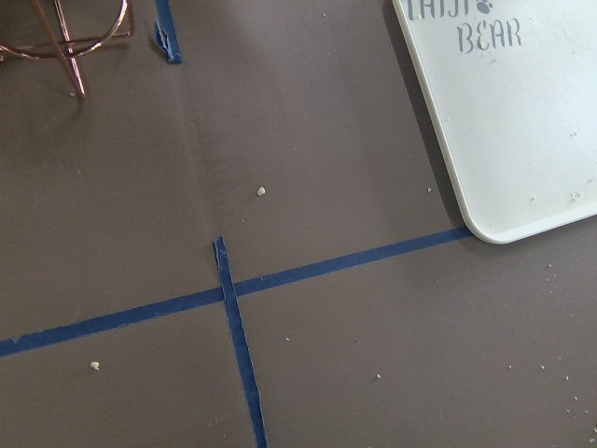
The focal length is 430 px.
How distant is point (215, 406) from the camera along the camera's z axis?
0.292 m

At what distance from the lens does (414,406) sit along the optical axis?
334 mm

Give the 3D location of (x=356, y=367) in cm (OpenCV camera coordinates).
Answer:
(4.3, 10.6, 32.6)

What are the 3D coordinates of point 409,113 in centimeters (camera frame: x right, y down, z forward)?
(9.7, -9.9, 38.0)

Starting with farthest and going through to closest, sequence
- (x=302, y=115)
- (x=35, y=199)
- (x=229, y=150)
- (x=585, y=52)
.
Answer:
(x=585, y=52), (x=302, y=115), (x=229, y=150), (x=35, y=199)

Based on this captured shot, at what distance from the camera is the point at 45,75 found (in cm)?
29.8

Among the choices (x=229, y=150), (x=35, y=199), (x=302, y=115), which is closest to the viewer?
(x=35, y=199)

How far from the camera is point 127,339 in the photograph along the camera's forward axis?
11.18 inches

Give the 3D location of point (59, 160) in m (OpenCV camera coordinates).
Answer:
(-0.161, -0.045, 0.291)

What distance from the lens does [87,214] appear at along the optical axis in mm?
290

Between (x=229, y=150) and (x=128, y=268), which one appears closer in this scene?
(x=128, y=268)

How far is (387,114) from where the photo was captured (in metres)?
0.373

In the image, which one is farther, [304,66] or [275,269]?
[304,66]

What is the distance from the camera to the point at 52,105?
296mm

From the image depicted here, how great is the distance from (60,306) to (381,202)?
24.5 cm

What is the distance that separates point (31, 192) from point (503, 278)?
0.372 m

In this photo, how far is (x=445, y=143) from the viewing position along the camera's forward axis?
0.375 metres

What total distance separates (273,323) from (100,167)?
0.162 meters

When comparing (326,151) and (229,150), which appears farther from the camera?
(326,151)

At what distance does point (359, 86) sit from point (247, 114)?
10.3 cm

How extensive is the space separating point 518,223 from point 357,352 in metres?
0.193

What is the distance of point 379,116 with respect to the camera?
37.0 centimetres

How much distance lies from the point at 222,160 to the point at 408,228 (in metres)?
0.160
